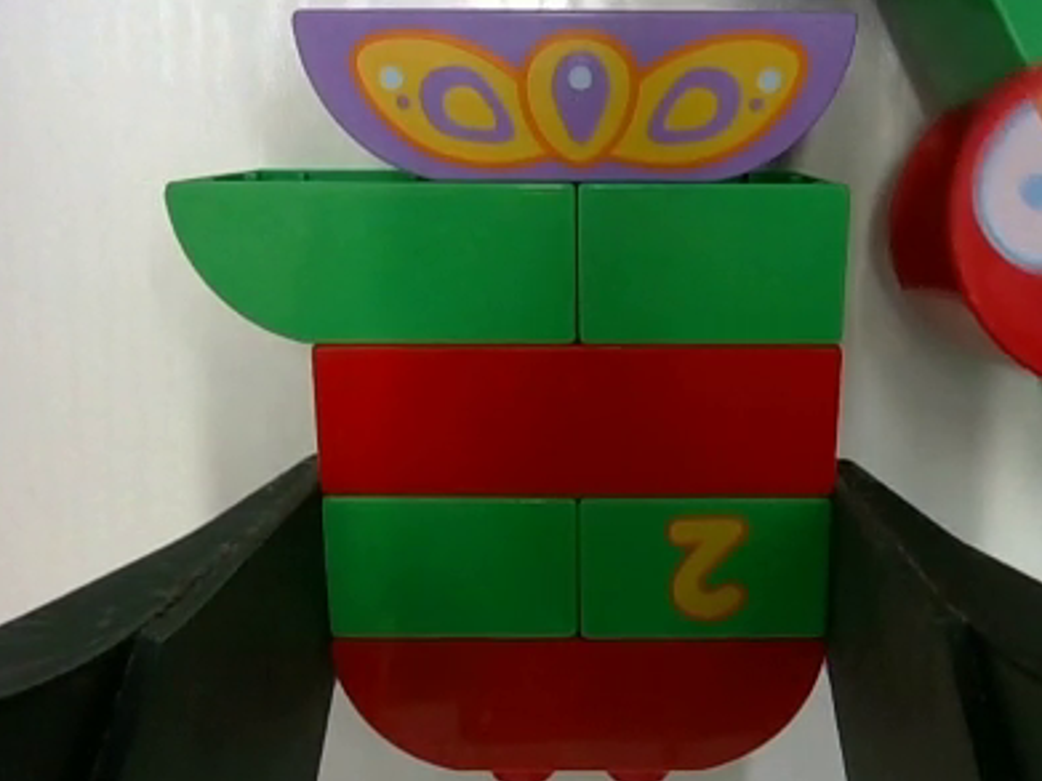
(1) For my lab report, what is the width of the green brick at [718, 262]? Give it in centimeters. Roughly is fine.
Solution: 2
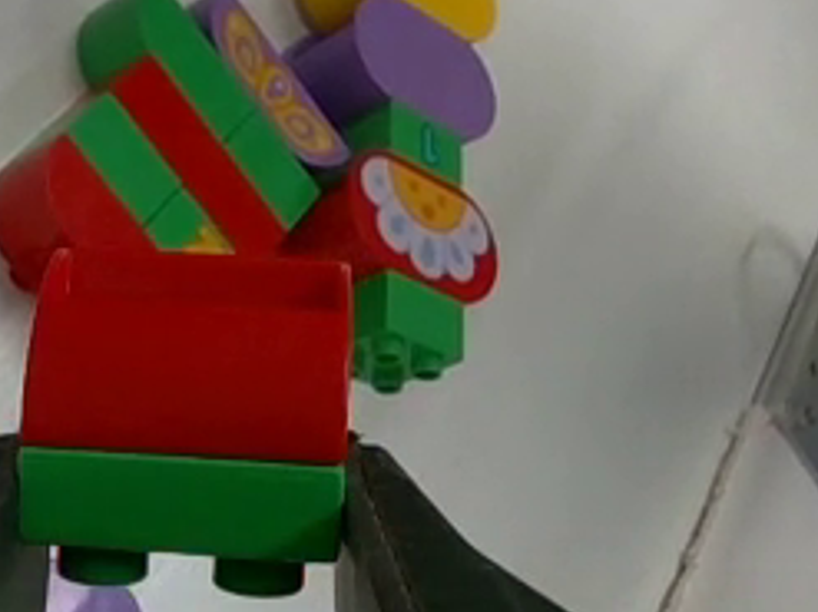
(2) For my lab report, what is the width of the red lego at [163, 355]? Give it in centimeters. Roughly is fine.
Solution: 3
